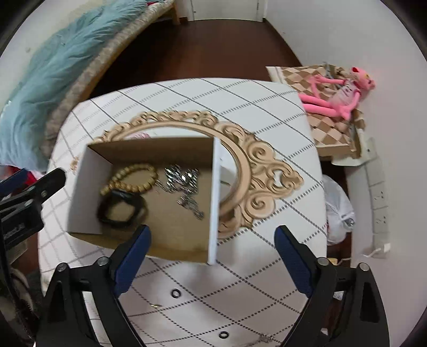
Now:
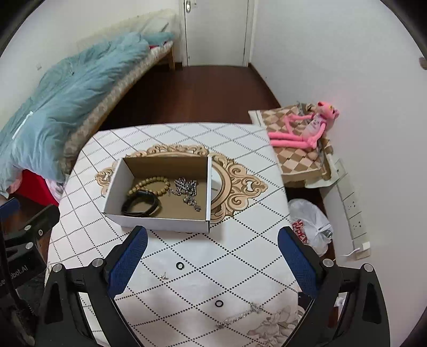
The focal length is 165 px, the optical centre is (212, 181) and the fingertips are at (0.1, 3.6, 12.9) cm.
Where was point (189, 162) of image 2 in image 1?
[186, 143]
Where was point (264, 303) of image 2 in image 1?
[276, 333]
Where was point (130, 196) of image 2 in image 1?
[105, 196]
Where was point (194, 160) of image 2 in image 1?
[194, 141]
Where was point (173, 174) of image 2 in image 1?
[164, 159]
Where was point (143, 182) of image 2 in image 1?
[122, 172]
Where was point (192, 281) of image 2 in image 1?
[191, 311]
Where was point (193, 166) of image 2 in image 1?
[192, 148]
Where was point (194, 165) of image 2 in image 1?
[195, 147]
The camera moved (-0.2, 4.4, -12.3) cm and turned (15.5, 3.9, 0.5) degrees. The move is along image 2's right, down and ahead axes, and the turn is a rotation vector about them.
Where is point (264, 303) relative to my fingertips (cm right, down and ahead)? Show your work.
In image 1: (276, 333)
Lens distortion: too large to triangulate
Depth ≈ 21.0 cm
Right of the camera ≈ 8.7 cm
Down from the camera ≈ 20.4 cm
Offset = (right, down, depth) − fingertips = (8.7, 20.4, 21.0) − (0.1, 3.6, 12.9) = (8.6, 16.8, 8.1) cm
Would the fingertips close on that exact spot? no
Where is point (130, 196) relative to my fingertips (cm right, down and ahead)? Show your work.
In image 1: (105, 196)
Lens distortion: large, but it has little effect on this depth
Corrected for the turn = (105, 196) rotated by (-15.5, -3.9, -0.5) degrees = (81, 247)
Parallax in y = 247 − 196 = 51 px
Pixels from centre = 247 − 181 = 66 px
Depth = (focal length × move down − pixels from centre × move ahead) / parallax = (165 × 4.4 − 66 × (-12.3)) / 51 = (726 − (-811.8)) / 51 = 1537.8 / 51 = 30.2 cm
Right of the camera ≈ -16.5 cm
Down from the camera ≈ 3.1 cm
Offset = (right, down, depth) − fingertips = (-16.5, 3.1, 30.2) − (0.1, 3.6, 12.9) = (-16.6, -0.5, 17.3) cm
Would the fingertips close on that exact spot? no
